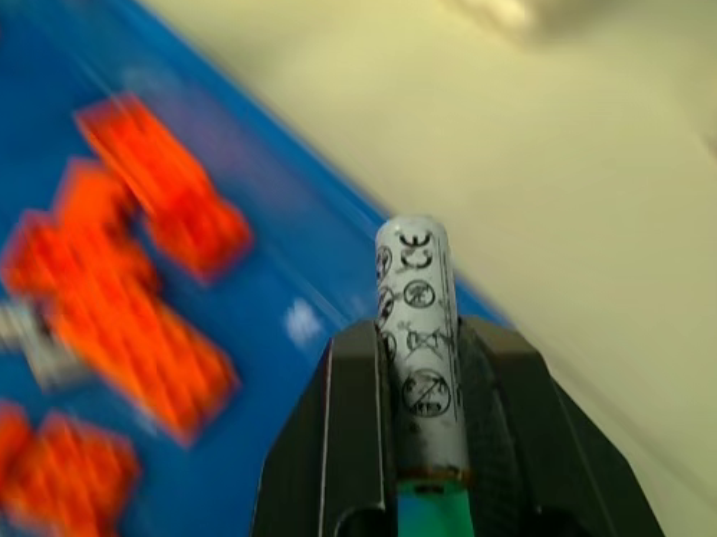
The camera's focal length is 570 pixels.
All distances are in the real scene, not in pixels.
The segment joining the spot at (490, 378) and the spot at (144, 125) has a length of twenty-four centimetres.
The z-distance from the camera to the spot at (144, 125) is twenty-six centimetres.
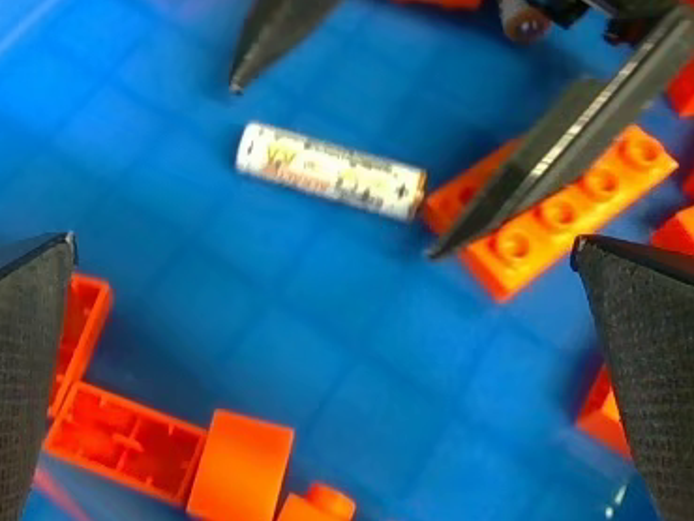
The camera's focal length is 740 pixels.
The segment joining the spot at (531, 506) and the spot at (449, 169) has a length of nine centimetres.
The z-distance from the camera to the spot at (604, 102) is sixteen centimetres.
